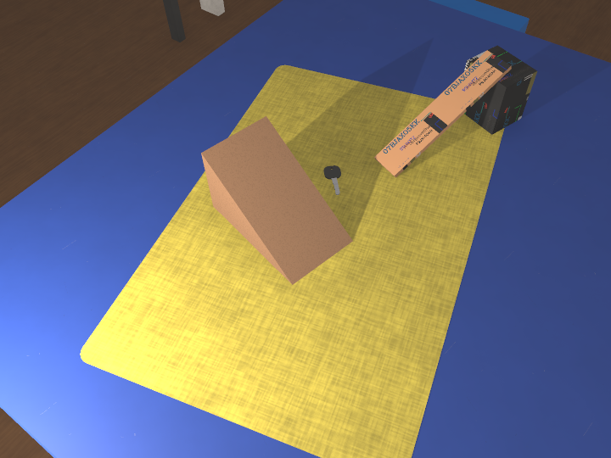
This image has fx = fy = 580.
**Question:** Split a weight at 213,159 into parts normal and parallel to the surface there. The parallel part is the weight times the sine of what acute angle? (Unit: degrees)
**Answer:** 31°

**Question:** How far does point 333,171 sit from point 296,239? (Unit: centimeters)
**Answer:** 15.5 centimetres

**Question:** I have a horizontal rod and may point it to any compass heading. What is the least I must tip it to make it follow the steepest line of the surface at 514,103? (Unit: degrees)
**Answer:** 90°

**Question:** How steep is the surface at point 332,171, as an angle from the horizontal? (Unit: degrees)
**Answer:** 0°

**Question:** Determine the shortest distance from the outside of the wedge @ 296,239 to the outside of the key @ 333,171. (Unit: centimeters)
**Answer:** 4.0 centimetres

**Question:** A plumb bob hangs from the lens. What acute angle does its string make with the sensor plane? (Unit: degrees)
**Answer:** 52°

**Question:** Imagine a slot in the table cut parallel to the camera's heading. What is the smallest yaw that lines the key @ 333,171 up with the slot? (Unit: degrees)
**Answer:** 6°

